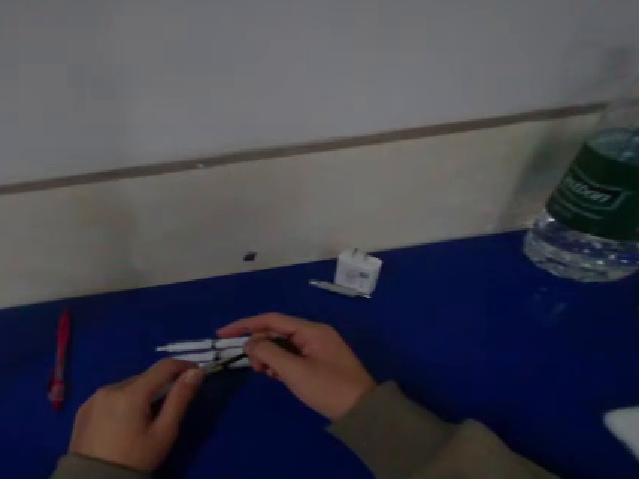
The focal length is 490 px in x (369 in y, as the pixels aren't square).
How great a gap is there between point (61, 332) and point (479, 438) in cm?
37.2

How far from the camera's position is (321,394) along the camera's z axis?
0.347m

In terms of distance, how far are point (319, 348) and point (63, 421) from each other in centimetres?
23.7

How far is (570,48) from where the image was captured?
497 mm

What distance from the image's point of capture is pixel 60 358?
0.427m

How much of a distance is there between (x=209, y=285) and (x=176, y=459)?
9.51 inches

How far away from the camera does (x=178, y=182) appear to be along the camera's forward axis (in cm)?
43.6

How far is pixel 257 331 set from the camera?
1.299 ft

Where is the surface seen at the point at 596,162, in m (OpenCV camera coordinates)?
(0.246, -0.096, 0.521)

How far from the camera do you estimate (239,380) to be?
42.0 cm

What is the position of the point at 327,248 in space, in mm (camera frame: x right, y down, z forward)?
(5, 13, 575)

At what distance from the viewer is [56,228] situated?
1.403 feet

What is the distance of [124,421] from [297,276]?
0.977 feet

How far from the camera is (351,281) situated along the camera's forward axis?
524 millimetres

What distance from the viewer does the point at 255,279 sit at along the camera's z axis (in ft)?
1.836

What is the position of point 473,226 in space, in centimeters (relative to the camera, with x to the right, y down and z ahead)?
(17.2, -2.1, 63.0)

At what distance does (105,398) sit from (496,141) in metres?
0.481
